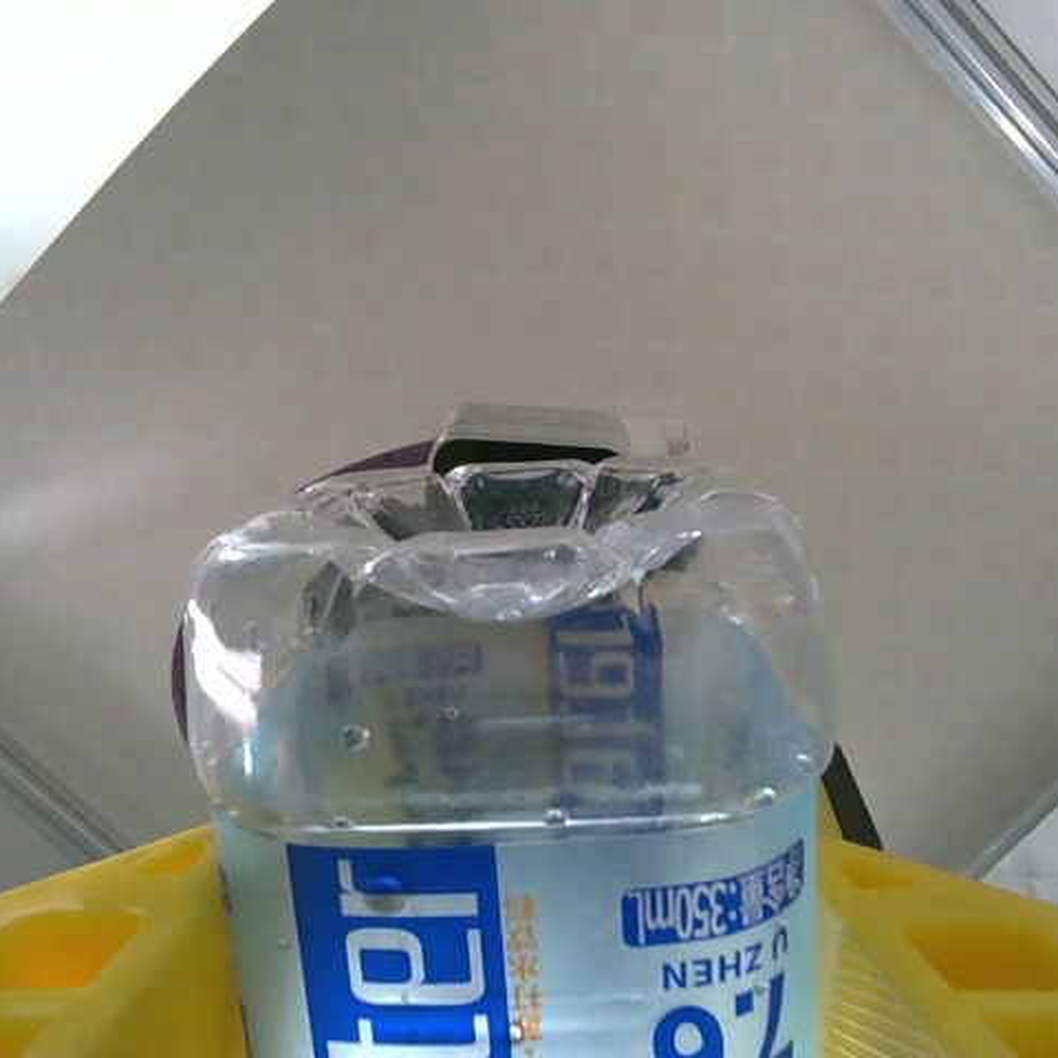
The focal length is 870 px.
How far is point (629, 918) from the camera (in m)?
0.064
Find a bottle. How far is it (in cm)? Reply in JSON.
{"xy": [512, 704], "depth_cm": 6.4}
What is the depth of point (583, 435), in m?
0.183
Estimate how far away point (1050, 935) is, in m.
0.067
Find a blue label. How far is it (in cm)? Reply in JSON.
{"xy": [400, 924], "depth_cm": 6.4}
